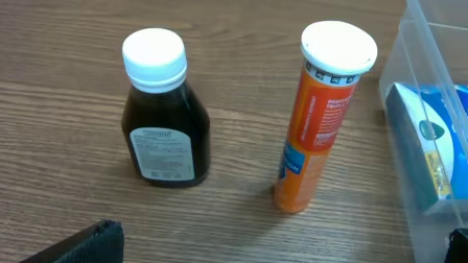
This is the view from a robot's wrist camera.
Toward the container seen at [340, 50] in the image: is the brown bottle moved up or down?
up
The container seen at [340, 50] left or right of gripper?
right
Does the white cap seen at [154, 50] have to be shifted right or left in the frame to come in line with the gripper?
right
